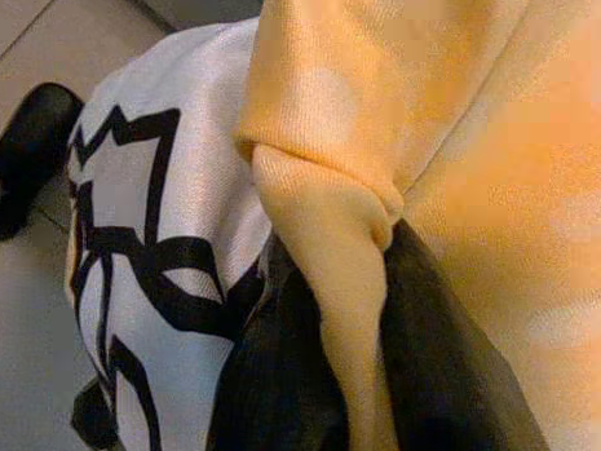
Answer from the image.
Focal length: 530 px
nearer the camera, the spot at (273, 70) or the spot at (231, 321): the spot at (273, 70)
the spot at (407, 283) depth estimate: 2.7 inches
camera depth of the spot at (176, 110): 4.8 inches
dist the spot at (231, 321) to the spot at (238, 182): 1.1 inches
